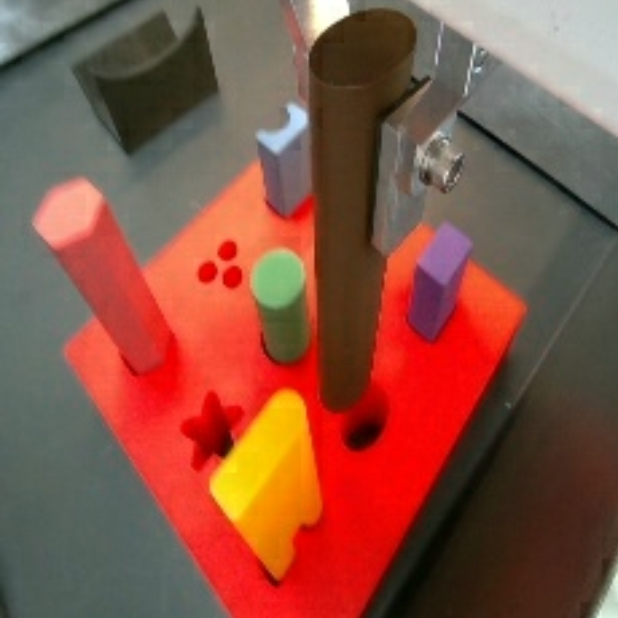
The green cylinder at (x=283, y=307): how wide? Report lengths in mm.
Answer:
27 mm
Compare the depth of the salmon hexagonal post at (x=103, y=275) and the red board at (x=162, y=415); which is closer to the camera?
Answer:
The salmon hexagonal post
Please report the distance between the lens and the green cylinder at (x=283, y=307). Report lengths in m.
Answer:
0.239 m
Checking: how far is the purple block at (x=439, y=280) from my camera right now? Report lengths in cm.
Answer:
24.2 cm
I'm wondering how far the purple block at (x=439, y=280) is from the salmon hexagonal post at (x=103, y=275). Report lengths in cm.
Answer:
18.3 cm
